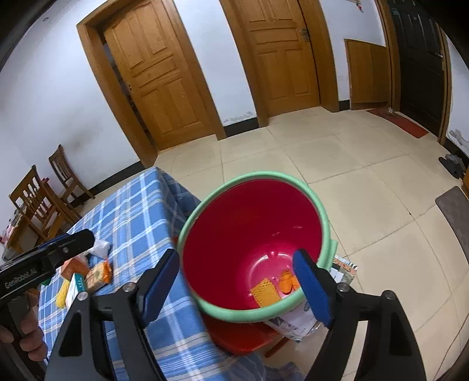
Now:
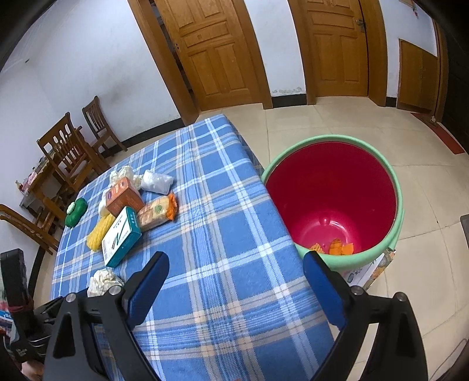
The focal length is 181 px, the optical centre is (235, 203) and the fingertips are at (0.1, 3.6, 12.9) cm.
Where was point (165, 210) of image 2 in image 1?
[101, 275]
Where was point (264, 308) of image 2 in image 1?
[170, 358]
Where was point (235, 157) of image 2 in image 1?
[154, 218]
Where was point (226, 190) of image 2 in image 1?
[144, 253]
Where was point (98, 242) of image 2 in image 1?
[63, 302]
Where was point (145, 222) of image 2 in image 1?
[90, 286]
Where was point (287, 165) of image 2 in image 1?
[208, 215]
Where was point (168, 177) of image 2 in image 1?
[105, 243]
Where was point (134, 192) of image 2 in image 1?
[78, 261]
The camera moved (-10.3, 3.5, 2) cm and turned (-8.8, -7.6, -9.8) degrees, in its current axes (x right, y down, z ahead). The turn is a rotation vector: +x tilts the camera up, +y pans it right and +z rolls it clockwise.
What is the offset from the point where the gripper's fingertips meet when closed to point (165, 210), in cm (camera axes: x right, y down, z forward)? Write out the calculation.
In image 1: (101, 275)
Lens distortion: too large to triangulate
Estimated depth: about 23.4 cm
Right of the camera: about -9.6 cm
Down from the camera: about 0.9 cm
Offset = (right, down, depth) - fingertips = (-9.6, 0.9, 23.4) - (0.1, 3.6, 12.9) = (-9.7, -2.7, 10.5) cm
Between the fingers? no
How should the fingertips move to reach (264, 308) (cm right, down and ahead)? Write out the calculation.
In image 1: (170, 358)
Lens distortion: too large to triangulate
Estimated depth: about 14.4 cm
Right of the camera: about 2.7 cm
Down from the camera: about 9.6 cm
Offset = (right, down, depth) - fingertips = (2.7, 9.6, 14.4) - (0.1, 3.6, 12.9) = (2.6, 6.0, 1.5) cm
Between the fingers? no
